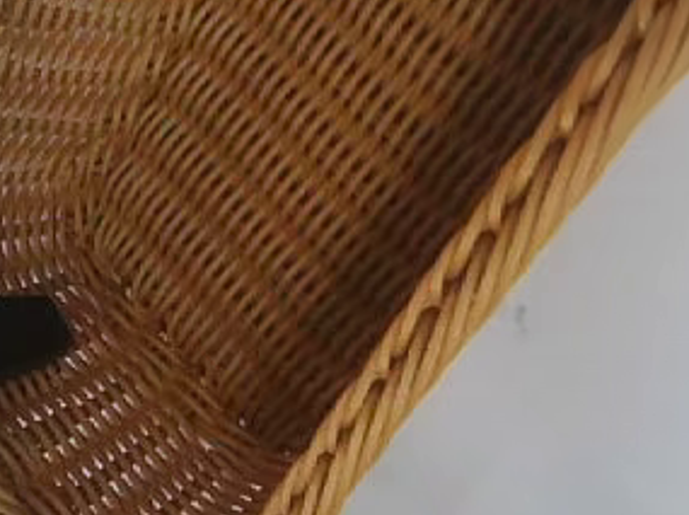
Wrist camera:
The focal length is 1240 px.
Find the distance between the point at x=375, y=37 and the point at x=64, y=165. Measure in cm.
About 12.2 cm apart.

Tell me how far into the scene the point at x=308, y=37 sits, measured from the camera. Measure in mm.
372 mm.

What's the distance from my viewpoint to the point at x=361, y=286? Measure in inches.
Depth: 14.5 in.

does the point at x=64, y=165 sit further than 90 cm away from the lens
no

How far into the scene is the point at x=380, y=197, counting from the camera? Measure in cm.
The point at x=380, y=197 sits about 36.2 cm away.

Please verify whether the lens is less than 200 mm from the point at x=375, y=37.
no

